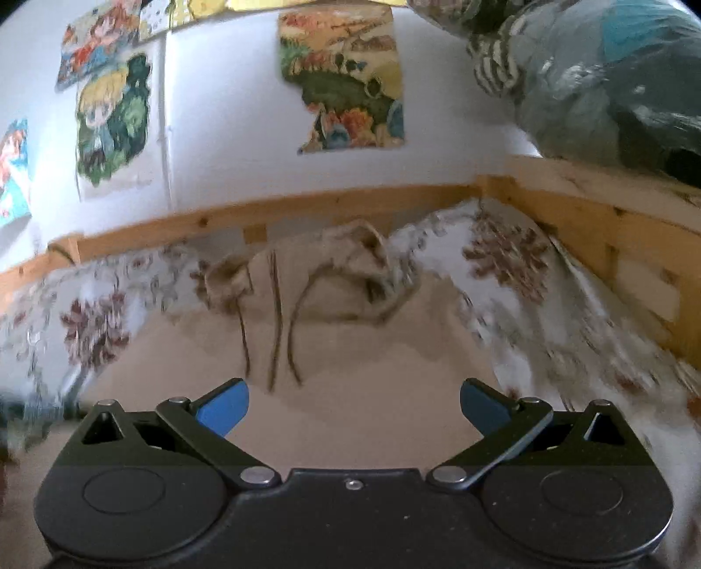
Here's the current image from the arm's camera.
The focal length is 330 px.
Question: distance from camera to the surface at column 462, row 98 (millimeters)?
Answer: Approx. 610 mm

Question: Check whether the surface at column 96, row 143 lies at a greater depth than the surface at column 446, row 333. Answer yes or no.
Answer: Yes

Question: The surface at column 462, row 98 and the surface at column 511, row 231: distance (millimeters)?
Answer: Approx. 377 mm

